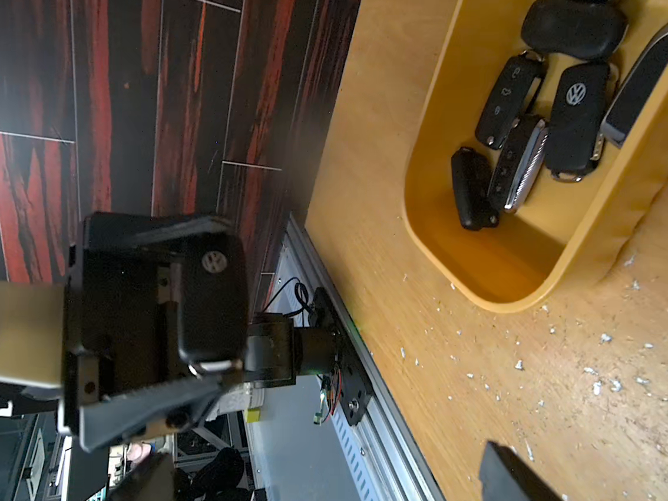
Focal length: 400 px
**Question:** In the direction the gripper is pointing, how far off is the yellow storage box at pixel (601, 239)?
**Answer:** 12.3 cm

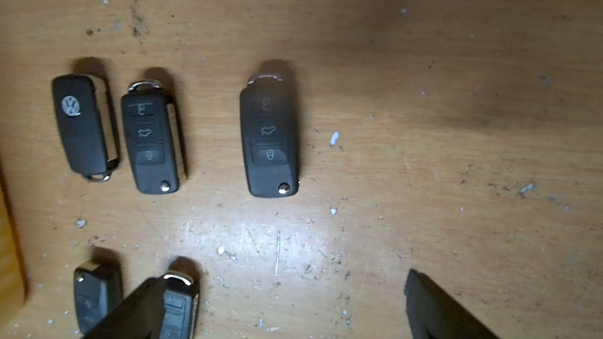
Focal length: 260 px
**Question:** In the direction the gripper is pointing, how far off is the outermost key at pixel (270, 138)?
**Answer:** 6.9 cm

